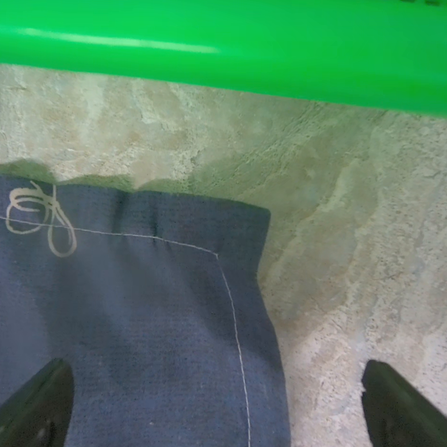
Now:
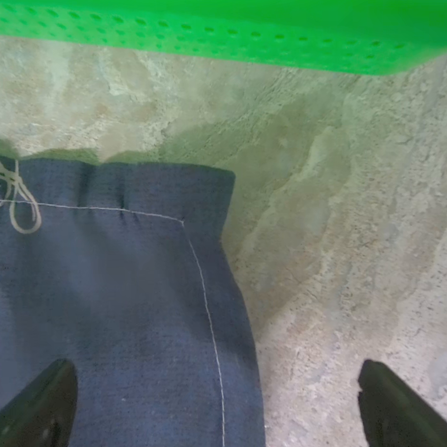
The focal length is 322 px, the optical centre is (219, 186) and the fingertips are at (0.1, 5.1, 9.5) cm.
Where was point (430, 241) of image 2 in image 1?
out of view
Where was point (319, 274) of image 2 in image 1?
[345, 304]
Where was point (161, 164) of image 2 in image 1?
[196, 197]
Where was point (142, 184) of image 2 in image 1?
[177, 214]
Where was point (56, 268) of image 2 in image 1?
[90, 292]
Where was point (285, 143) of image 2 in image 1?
[312, 174]
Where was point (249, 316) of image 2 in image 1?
[275, 345]
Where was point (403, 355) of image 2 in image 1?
[429, 389]
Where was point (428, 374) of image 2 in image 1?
out of view
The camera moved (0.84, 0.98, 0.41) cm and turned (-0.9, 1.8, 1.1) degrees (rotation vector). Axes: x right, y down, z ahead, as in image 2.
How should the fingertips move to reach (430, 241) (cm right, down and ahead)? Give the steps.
Same point in image 1: out of view, so can't triangulate
Depth by eye ≈ 13.8 cm
Right of the camera ≈ 9.1 cm
Down from the camera ≈ 2.2 cm
Offset = (right, down, depth) - fingertips = (9.1, 2.2, 13.8) - (0.1, 5.1, 9.5) = (9.0, -2.9, 4.3) cm
Between the fingers? no
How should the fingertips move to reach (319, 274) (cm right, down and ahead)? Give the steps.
Same point in image 1: (345, 304)
Lens distortion: small, but non-square pixels can throw off triangulation
Depth by eye ≈ 13.8 cm
Right of the camera ≈ 4.3 cm
Down from the camera ≈ 3.5 cm
Offset = (right, down, depth) - fingertips = (4.3, 3.5, 13.8) - (0.1, 5.1, 9.5) = (4.2, -1.6, 4.3) cm
Between the fingers? no
